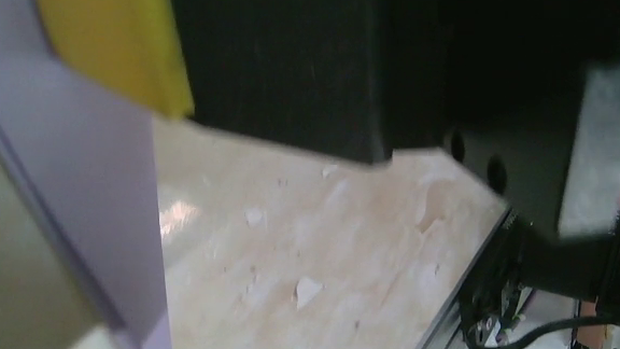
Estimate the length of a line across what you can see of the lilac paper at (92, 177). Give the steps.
True size ~ 3.1 cm
Opposite edges: (34, 213), (151, 142)
Apparent size = sqrt((151 - 34)**2 + (213 - 142)**2) = 137 px
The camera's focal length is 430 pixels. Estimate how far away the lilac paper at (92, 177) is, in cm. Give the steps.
Distance = focal length * true size / apparent size = 430 * 3.1 / 137 = 9.7 cm
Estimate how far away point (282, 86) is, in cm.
6.7
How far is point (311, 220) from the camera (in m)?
0.159
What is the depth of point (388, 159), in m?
0.076
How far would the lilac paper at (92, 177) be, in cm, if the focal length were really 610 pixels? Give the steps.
Distance = focal length * true size / apparent size = 610 * 3.1 / 137 = 13.8 cm
